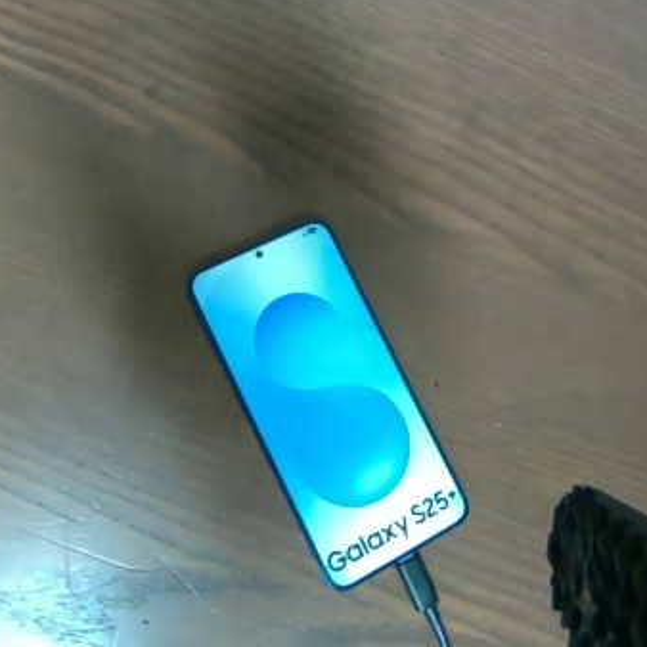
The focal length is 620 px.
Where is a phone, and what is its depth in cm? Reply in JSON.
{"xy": [347, 439], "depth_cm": 28.3}
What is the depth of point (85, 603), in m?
0.261
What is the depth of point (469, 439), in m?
0.302
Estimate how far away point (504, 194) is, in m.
0.330
